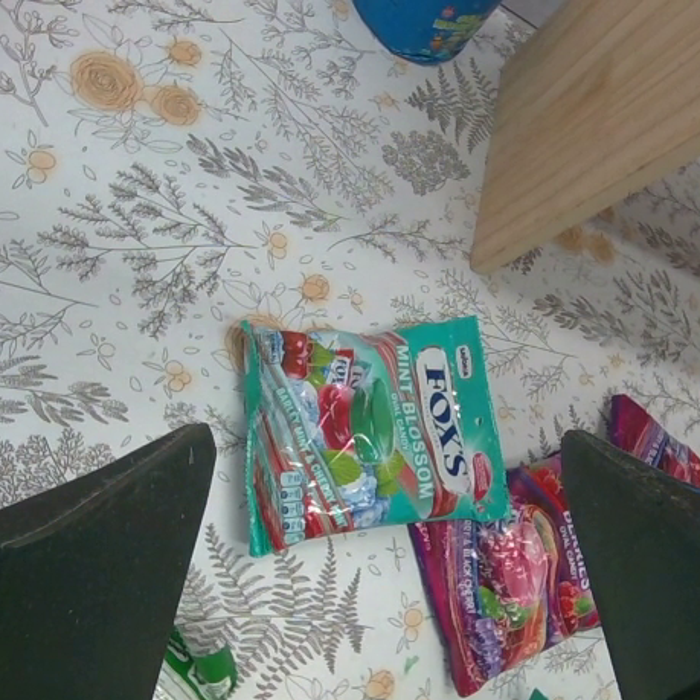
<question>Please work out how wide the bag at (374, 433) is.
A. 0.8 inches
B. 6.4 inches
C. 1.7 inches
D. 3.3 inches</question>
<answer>B</answer>
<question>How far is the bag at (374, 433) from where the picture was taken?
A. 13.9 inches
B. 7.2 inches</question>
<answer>A</answer>
